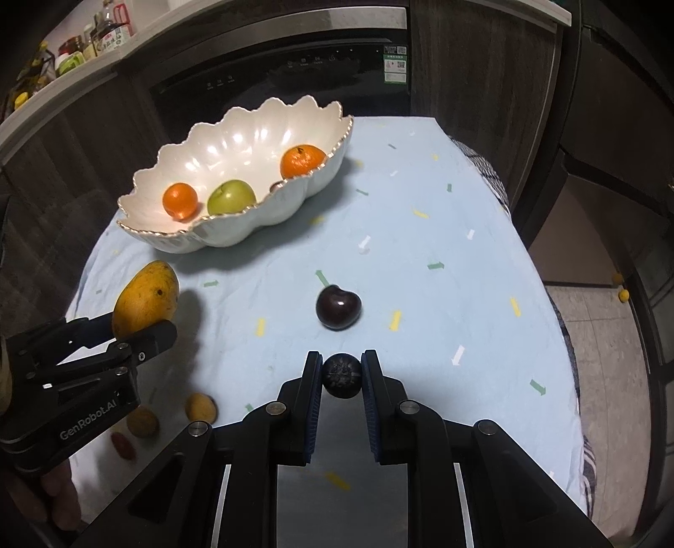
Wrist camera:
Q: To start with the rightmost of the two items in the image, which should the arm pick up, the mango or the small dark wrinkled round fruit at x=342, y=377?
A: The small dark wrinkled round fruit.
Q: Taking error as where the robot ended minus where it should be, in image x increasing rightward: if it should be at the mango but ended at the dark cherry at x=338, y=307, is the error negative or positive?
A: Positive.
